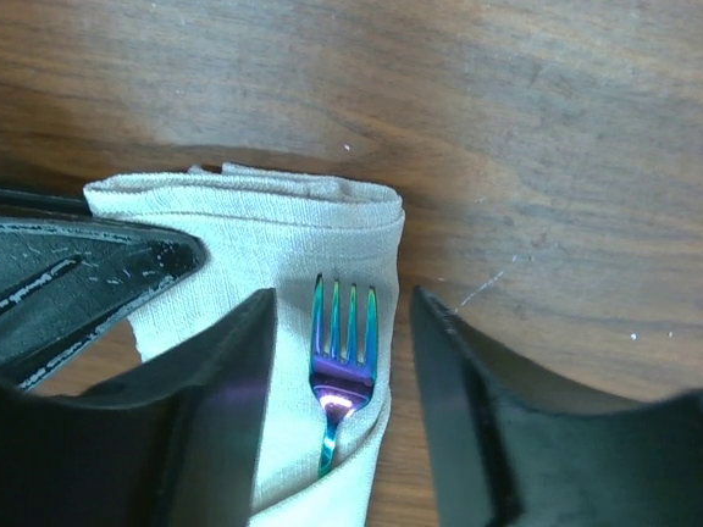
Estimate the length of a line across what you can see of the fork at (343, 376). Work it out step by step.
Actual size ≈ 2.1 cm
Edge pixels: (310, 375), (375, 377)
Apparent size = √((375 − 310)² + (377 − 375)²) = 65 px
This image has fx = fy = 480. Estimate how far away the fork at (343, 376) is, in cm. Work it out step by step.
Distance from the camera = focal length × actual size ÷ apparent size = 480 × 2.1 ÷ 65 = 15.5 cm
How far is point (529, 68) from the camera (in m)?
0.138
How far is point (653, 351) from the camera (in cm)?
16.8
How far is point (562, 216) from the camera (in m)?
0.153
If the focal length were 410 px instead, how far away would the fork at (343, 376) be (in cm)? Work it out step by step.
Distance from the camera = focal length × actual size ÷ apparent size = 410 × 2.1 ÷ 65 = 13.2 cm
